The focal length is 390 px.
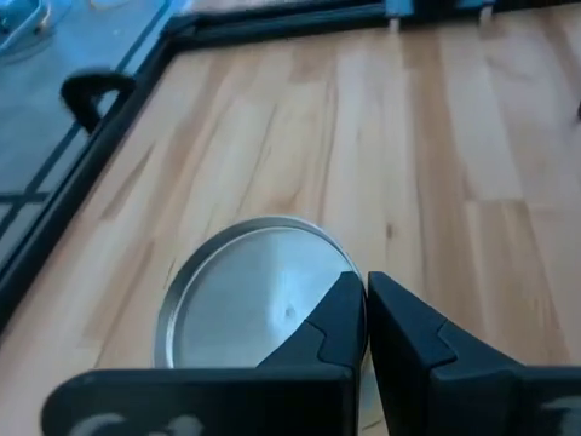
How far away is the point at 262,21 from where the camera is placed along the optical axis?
546 millimetres

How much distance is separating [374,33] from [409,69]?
9.8 centimetres

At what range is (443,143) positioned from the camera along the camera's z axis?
0.341m

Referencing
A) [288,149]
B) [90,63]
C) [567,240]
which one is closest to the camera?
[567,240]

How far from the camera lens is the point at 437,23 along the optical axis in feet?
1.526

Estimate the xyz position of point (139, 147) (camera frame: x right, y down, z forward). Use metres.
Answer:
(-0.164, -0.078, 0.447)

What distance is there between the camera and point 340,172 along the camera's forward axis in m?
0.349

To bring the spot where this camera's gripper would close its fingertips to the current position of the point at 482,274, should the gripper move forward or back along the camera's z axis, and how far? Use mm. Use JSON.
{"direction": "forward", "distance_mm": 151}

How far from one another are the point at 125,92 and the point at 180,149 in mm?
132

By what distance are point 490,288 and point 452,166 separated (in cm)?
11.6

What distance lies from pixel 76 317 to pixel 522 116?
0.414 m

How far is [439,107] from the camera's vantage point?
1.220 ft

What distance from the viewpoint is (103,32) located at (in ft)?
9.691

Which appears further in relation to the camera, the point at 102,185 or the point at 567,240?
the point at 102,185

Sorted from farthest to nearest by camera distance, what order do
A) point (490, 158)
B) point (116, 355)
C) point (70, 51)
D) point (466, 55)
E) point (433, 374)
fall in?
point (70, 51) → point (466, 55) → point (490, 158) → point (116, 355) → point (433, 374)

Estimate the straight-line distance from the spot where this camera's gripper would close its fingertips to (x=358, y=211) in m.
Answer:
0.214

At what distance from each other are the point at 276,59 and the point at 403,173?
0.260 meters

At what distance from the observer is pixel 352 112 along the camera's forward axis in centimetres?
39.8

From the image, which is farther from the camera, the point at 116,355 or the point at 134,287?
the point at 134,287

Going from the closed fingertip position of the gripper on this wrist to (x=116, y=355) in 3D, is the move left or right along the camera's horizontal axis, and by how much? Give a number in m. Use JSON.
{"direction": "left", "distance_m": 0.144}

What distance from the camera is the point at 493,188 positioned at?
11.73 inches

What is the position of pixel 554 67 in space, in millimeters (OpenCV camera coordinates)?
(265, -152, 368)

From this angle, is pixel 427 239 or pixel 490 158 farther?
pixel 490 158

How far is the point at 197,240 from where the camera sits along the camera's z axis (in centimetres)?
34.0

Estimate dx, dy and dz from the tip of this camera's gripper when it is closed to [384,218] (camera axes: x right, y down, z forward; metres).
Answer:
(0.055, -0.020, 0.199)

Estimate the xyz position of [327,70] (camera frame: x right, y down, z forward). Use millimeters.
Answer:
(44, -172, 457)

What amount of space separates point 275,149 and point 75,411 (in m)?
0.363
